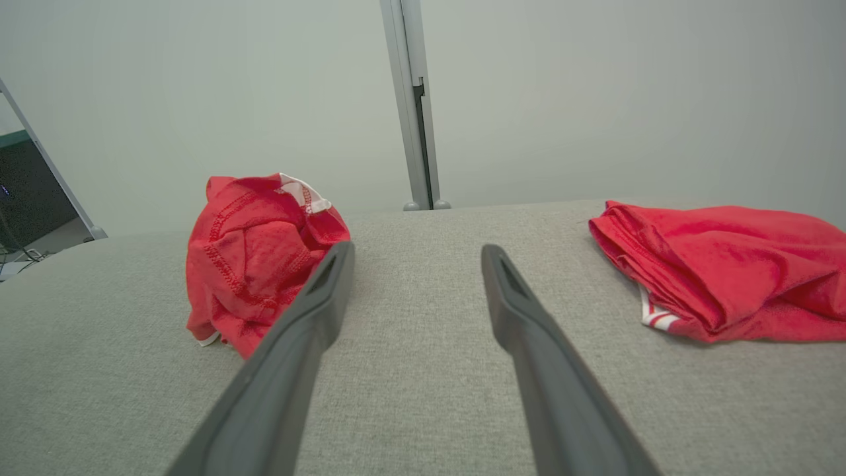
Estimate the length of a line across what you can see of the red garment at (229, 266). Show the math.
Real size ≈ 12.8 cm
Endpoints: (190, 313), (302, 182)
Size in pixels = √((302 − 190)² + (313 − 182)²) = 172 px
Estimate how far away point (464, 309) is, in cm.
25.6
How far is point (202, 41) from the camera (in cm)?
62.2
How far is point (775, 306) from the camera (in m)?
0.206
